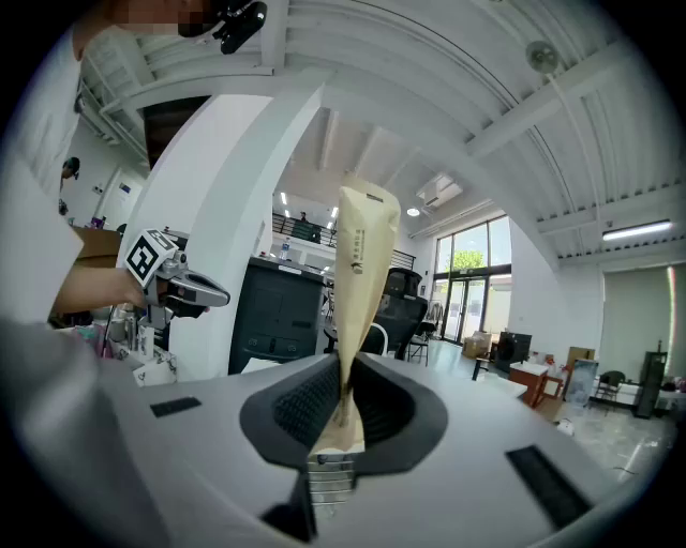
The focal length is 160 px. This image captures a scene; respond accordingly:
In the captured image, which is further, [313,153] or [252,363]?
[313,153]

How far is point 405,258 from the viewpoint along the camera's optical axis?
732.7 cm

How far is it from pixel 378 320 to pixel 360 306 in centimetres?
90.6

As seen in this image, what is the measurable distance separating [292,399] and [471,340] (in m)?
5.088

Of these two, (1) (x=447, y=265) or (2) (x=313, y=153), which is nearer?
(2) (x=313, y=153)

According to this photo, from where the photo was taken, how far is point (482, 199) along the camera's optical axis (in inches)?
149.89

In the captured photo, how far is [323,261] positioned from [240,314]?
571.4 centimetres

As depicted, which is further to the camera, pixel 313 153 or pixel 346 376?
pixel 313 153

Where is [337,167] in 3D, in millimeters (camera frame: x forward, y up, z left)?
(5277, 3897, 333)

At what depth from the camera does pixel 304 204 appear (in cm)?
620.8

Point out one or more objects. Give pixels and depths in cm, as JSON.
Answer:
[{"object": "tall beige tube", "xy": [362, 257], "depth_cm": 10.7}]

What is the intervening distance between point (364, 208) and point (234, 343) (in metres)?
1.033

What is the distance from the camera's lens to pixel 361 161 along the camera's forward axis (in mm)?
4698

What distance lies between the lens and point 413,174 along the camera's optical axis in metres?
4.704

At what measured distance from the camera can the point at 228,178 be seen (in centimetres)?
56.1

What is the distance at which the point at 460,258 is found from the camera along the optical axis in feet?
17.371

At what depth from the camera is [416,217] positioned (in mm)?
6642

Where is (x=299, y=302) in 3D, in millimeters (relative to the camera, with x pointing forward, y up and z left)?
(946, -172, 281)
